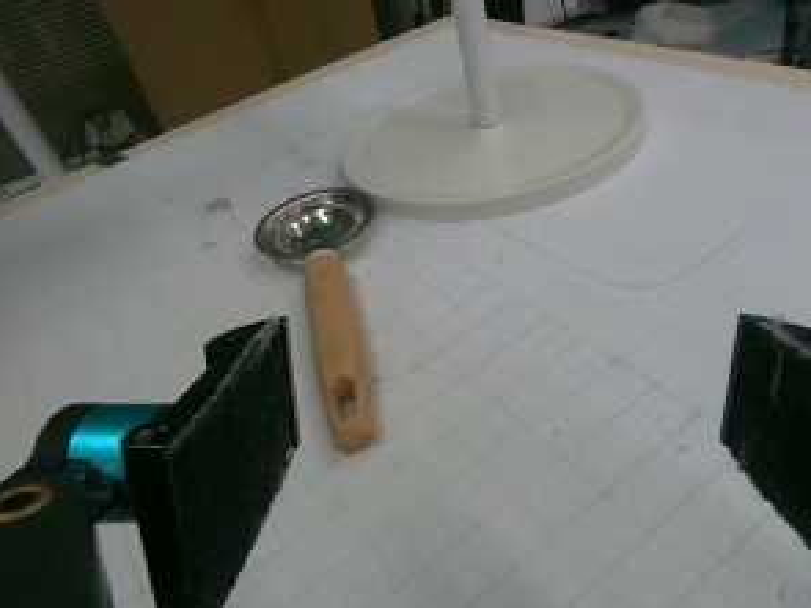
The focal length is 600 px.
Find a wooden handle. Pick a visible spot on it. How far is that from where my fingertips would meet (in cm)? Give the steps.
Where the fingertips would meet: pixel (495, 363), depth ≈ 11.2 cm
Wooden handle: pixel (334, 317), depth ≈ 26.9 cm
Ahead = object depth - fingertip depth = 26.9 - 11.2 = 15.7 cm
Right of the fingertips ≈ -6.0 cm
Down from the fingertips ≈ -1.1 cm
Total distance = √(ahead² + right² + down²) = √(15.7² + (-6.0)² + (-1.1)²) = 16.8 cm
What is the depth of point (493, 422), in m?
0.230
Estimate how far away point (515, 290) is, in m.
0.287
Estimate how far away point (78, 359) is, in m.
0.318
